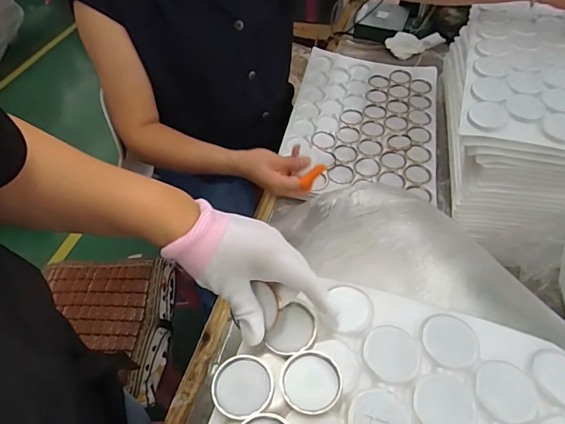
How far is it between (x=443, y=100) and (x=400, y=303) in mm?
694

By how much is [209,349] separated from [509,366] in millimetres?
408

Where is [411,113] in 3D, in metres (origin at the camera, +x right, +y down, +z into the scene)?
(0.285, -0.217, 0.907)

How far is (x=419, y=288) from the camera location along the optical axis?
0.468 meters

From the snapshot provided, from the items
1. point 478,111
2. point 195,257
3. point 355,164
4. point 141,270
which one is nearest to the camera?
point 195,257

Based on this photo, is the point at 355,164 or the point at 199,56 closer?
the point at 199,56

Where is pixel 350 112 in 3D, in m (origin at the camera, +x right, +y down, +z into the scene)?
(0.151, -0.220, 0.912)

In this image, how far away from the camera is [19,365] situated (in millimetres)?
217

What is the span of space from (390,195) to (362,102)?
16.63 inches

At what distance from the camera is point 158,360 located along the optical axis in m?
0.829

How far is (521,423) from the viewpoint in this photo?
12.81 inches

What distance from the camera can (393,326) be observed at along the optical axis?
0.375 meters

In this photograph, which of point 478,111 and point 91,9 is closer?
point 478,111

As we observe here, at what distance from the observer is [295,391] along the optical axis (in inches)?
13.01

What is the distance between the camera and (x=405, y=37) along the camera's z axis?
1.091 m

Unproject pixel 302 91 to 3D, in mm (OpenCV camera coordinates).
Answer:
(47, -287, 977)

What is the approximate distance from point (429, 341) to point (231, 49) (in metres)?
0.611

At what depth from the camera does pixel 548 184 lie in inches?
23.06

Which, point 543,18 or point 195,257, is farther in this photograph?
point 543,18

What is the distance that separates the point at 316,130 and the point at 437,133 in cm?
25.7

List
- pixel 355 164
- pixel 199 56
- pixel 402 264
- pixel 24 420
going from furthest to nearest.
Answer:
1. pixel 355 164
2. pixel 199 56
3. pixel 402 264
4. pixel 24 420

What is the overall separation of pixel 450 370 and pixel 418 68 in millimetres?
837

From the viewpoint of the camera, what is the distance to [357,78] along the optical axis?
99.1cm
